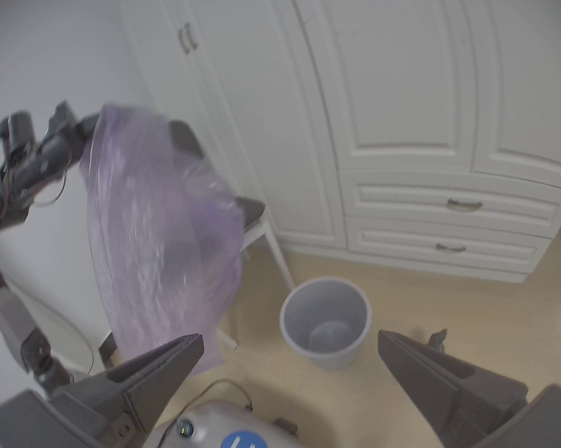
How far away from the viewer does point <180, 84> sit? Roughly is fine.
64 cm.

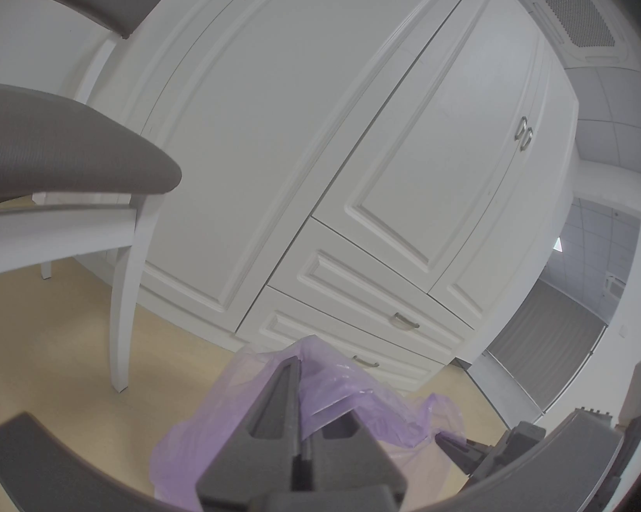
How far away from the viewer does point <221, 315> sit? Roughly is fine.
46 cm.

